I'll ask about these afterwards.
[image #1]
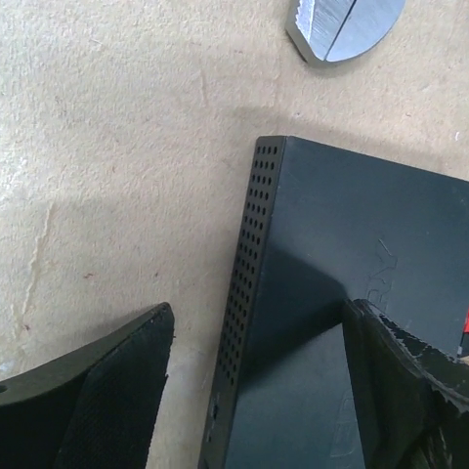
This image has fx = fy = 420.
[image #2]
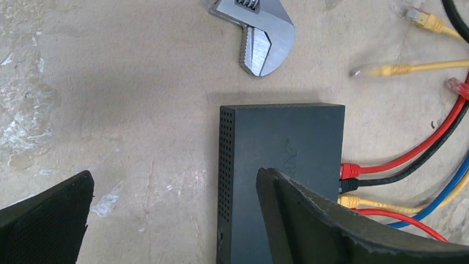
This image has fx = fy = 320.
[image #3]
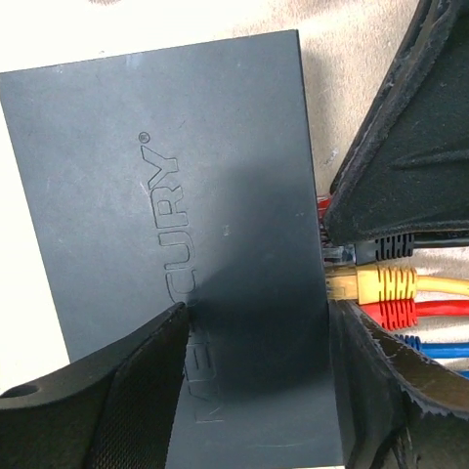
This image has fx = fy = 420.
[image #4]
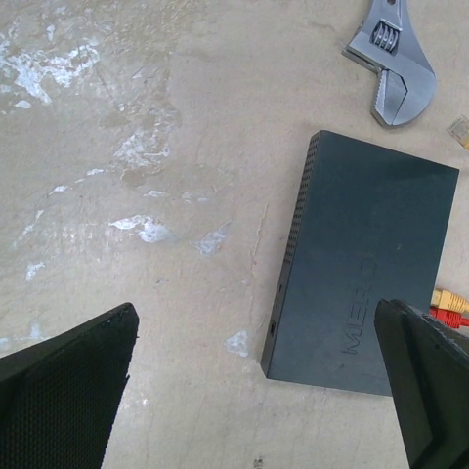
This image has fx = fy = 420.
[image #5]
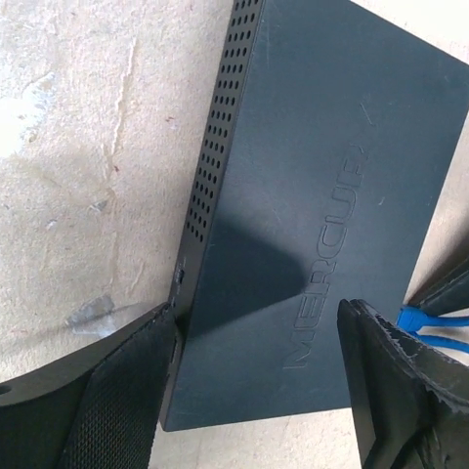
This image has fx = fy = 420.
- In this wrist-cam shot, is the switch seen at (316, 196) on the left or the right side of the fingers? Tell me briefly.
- Right!
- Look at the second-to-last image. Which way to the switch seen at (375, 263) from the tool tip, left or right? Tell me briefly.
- Right!
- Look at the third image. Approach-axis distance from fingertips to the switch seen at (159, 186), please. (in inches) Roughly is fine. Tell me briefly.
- 1 in ahead.
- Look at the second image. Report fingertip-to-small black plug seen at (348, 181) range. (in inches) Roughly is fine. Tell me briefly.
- 8 in away.
